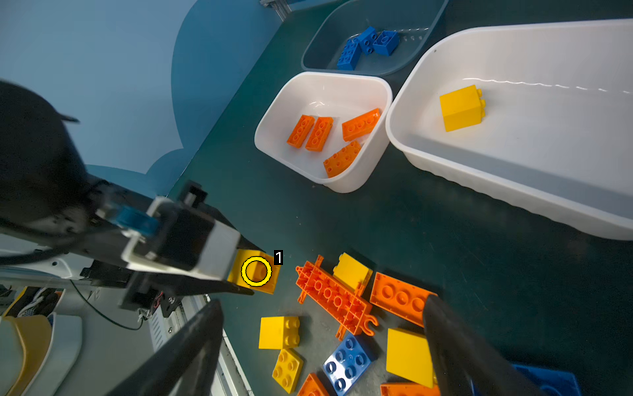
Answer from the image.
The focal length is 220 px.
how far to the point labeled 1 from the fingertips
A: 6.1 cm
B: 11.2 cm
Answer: B: 11.2 cm
